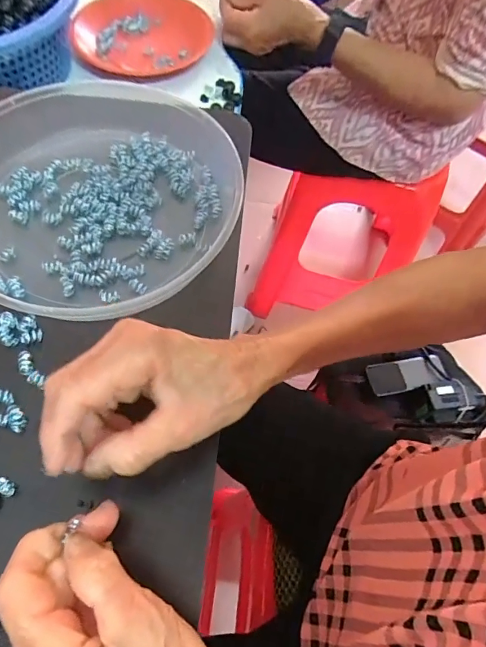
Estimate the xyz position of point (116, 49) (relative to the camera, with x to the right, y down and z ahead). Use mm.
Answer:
(-183, -387, 646)

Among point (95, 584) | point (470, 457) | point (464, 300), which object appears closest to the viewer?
point (95, 584)

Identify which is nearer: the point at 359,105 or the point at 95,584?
the point at 95,584

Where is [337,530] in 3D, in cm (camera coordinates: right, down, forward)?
(8.4, 18.7, 38.2)

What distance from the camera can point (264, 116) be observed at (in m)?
0.756

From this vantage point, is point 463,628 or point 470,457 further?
point 470,457

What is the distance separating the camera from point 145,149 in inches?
15.62

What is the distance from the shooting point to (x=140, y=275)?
333mm

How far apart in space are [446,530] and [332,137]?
2.172ft

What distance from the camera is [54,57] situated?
1.825 ft

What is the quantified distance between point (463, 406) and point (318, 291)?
18.80 inches

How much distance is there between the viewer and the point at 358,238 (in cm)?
137.7

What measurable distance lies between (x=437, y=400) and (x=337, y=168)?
0.432 metres

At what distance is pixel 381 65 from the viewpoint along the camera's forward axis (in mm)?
635

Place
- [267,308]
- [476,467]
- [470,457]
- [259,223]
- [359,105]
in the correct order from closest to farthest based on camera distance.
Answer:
[476,467], [470,457], [359,105], [267,308], [259,223]

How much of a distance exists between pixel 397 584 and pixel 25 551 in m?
0.235

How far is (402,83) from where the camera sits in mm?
636

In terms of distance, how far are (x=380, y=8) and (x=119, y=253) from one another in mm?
644

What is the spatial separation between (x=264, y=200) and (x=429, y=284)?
1.203 metres

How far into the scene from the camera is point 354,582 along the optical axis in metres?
0.318

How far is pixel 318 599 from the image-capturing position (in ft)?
1.123

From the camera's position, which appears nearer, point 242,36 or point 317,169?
point 242,36

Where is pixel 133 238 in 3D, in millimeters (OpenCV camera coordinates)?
(-88, -67, 349)
